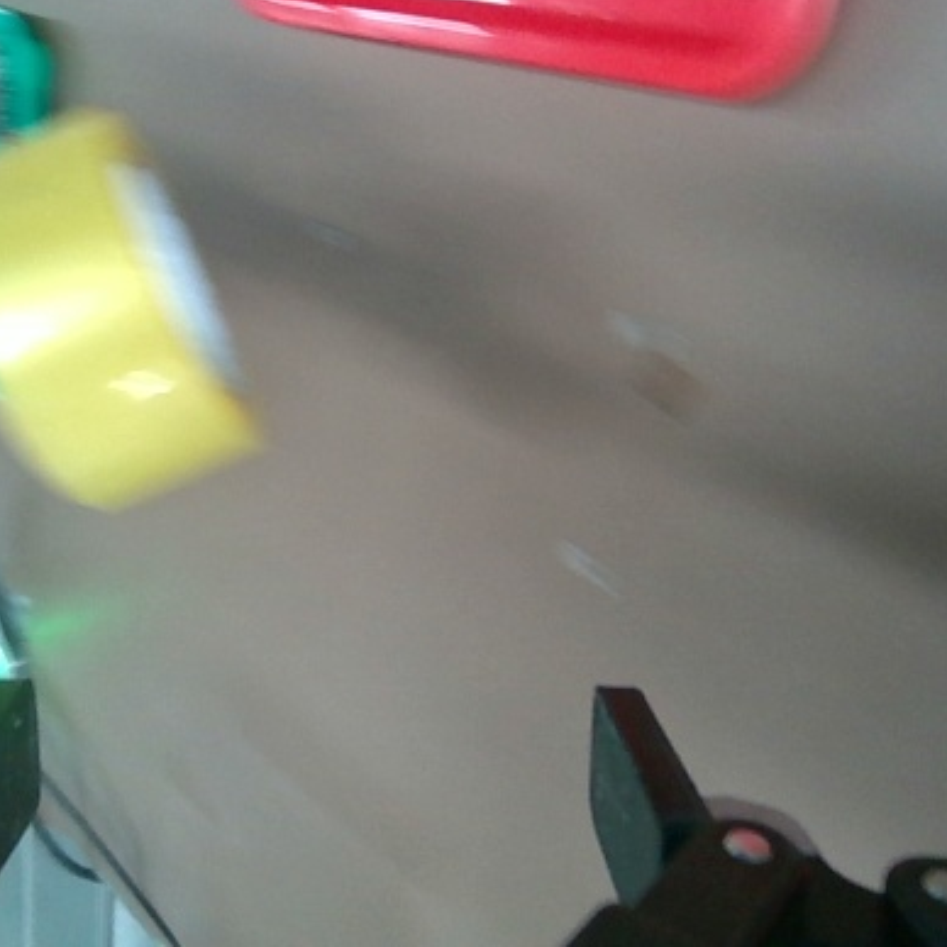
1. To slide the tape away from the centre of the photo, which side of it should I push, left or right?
Right.
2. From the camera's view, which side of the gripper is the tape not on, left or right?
Right.
